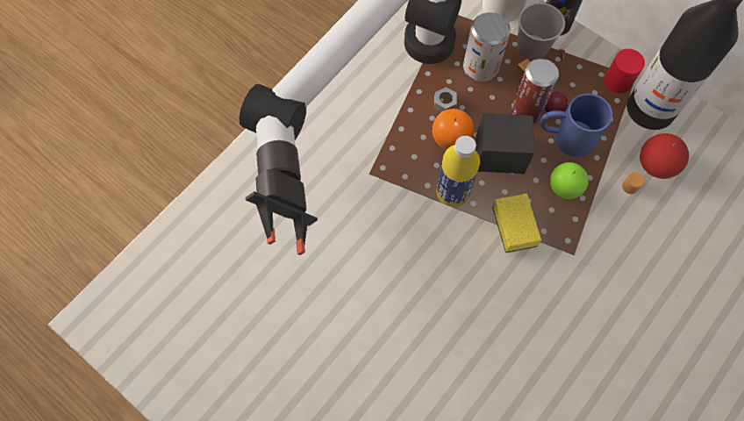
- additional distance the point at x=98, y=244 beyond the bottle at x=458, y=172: 36.3 inches.
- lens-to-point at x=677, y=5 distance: 62.1 inches.
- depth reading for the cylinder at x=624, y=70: 47.8 inches.
